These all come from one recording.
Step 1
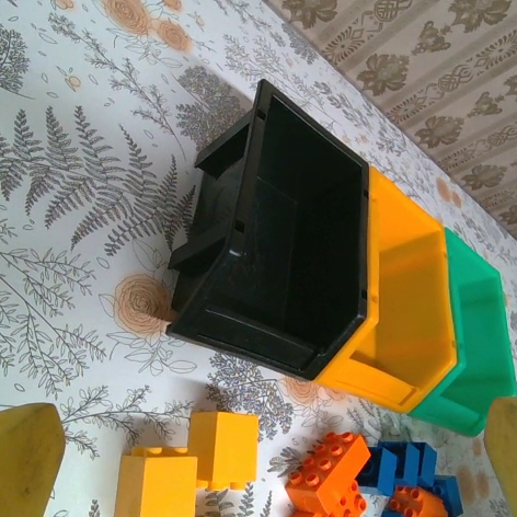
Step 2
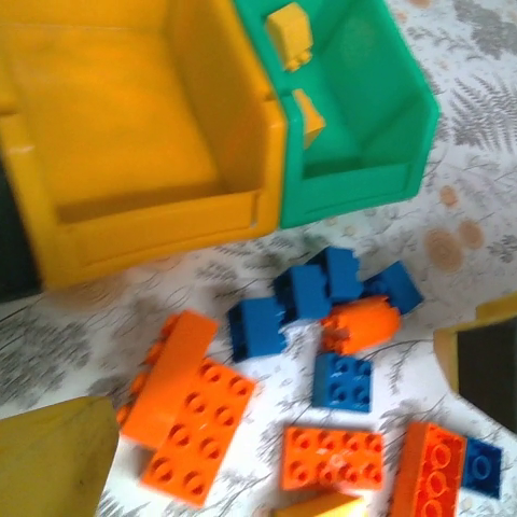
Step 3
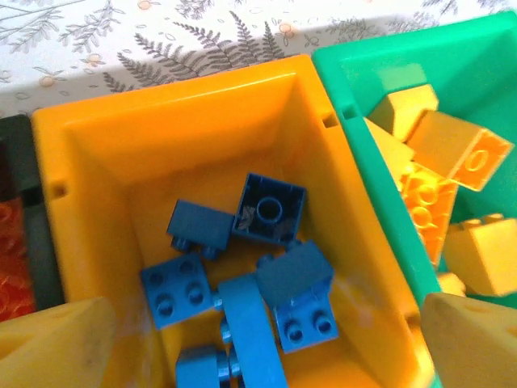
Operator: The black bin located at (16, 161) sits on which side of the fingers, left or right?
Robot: left
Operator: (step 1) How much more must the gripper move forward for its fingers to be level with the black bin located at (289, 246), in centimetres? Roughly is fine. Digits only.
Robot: 28
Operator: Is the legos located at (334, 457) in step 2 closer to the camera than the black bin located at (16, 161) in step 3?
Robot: No
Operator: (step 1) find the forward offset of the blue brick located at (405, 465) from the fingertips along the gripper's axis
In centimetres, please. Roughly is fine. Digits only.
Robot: 17
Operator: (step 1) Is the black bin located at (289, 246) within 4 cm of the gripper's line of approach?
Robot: No
